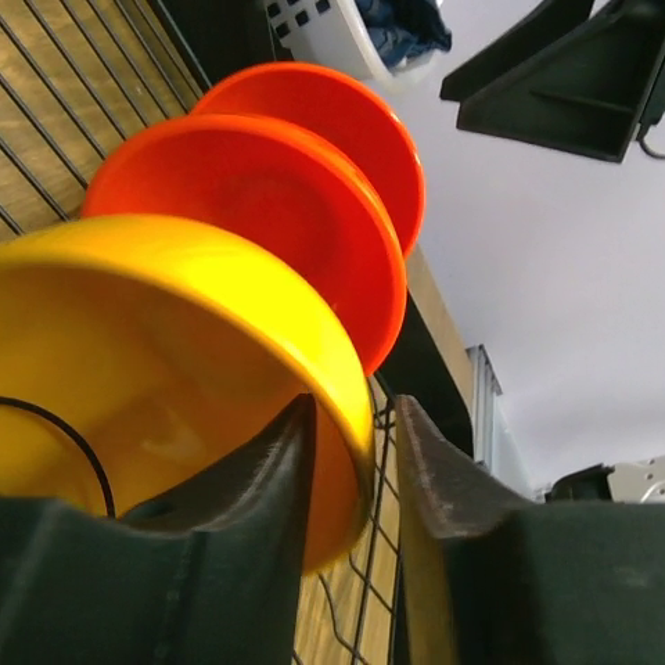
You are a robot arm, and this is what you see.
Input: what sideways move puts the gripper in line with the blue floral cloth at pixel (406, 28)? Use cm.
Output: Right by 3.0 cm
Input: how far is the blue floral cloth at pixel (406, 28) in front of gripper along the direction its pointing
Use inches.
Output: Around 15.6 in
